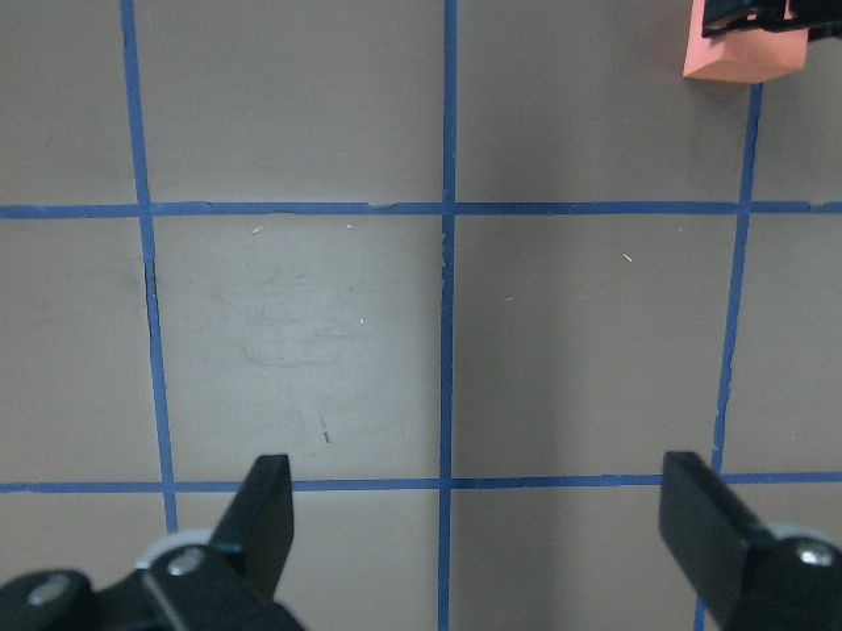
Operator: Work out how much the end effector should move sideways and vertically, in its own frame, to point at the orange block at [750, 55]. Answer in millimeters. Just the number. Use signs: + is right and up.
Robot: [198, 157]
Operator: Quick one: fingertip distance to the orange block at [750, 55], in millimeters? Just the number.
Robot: 392
